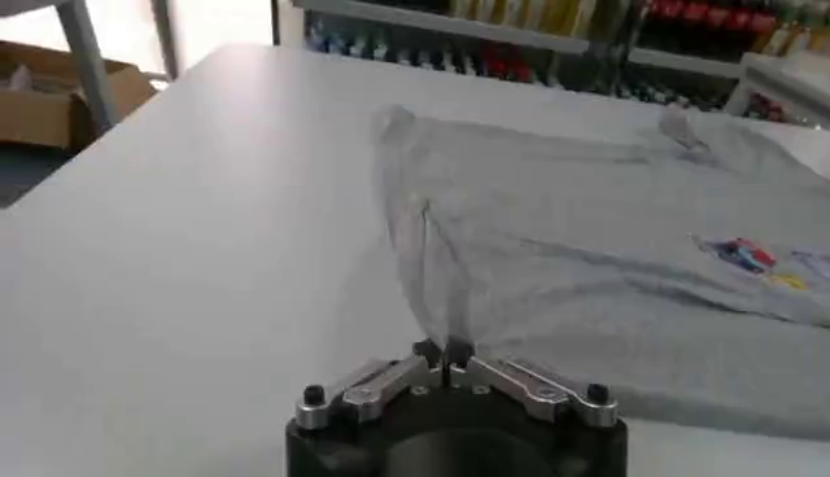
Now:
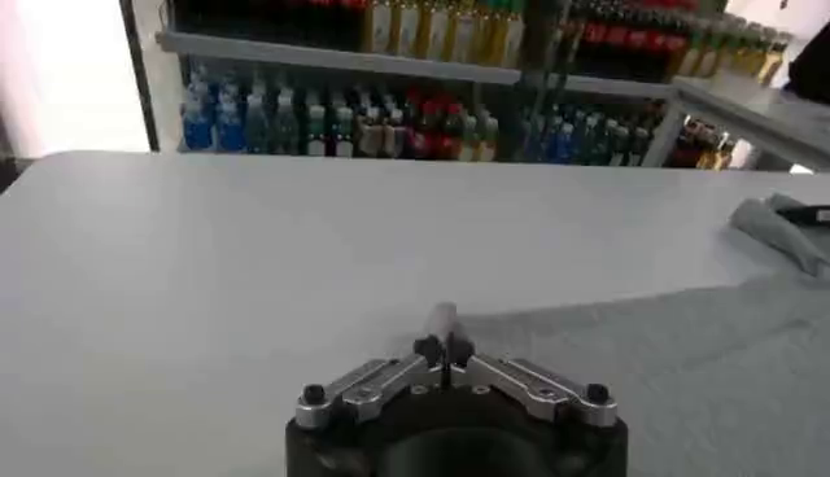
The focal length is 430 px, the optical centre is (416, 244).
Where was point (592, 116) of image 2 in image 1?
[661, 91]
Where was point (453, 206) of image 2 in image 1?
[452, 93]
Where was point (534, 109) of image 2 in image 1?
[598, 77]
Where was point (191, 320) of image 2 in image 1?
[288, 106]
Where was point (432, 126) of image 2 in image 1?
hidden
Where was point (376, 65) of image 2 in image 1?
[458, 28]
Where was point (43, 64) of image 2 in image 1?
[208, 19]
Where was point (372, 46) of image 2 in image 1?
[456, 9]
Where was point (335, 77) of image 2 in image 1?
[424, 41]
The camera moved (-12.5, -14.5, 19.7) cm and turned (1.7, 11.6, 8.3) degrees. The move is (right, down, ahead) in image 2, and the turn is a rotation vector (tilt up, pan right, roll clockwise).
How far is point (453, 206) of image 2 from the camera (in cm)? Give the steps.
In image 1: (452, 93)
Lens distortion: small
Corrected for the turn = (452, 93) rotated by (-1.7, -11.6, -8.3) degrees = (344, 109)
Parallax in x = 344 - 453 = -109 px
Pixels from centre = 344 - 416 = -72 px
Depth = (focal length * move right - pixels from centre * move ahead) / parallax = (430 * (-12.5) - (-72) * 19.7) / (-109) = (-5375 - (-1418.4)) / (-109) = -3956.6 / (-109) = 36.3 cm
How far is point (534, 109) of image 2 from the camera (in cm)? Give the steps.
In image 1: (598, 77)
Lens distortion: small
Corrected for the turn = (598, 77) rotated by (-1.7, -11.6, -8.3) degrees = (478, 84)
Parallax in x = 478 - 534 = -56 px
Pixels from centre = 478 - 416 = 62 px
Depth = (focal length * move right - pixels from centre * move ahead) / parallax = (430 * (-12.5) - 62 * 19.7) / (-56) = (-5375 - 1221.4) / (-56) = -6596.4 / (-56) = 117.8 cm
